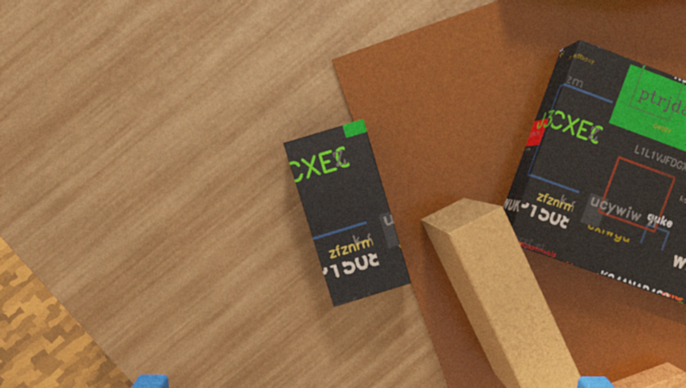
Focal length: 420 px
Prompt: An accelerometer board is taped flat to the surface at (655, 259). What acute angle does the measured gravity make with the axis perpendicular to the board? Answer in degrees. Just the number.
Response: 0

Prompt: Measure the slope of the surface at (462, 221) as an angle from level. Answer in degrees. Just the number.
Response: 89

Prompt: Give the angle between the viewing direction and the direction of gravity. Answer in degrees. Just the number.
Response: 5

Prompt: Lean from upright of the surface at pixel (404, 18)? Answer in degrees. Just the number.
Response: 90

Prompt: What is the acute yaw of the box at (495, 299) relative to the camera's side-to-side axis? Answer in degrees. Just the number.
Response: 64

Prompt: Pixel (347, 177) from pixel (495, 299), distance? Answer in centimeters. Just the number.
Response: 10

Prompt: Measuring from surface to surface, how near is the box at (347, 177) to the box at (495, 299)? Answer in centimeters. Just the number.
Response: 2

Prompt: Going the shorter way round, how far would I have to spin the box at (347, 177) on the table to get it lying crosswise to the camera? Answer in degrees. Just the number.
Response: 73

